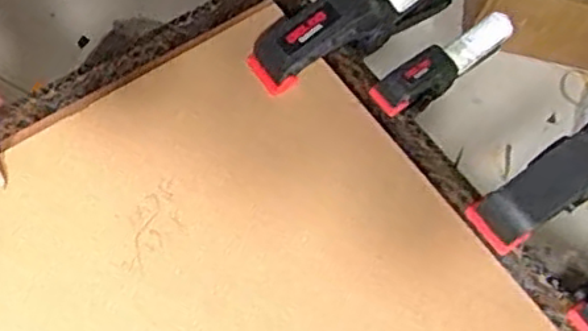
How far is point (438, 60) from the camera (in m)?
0.457
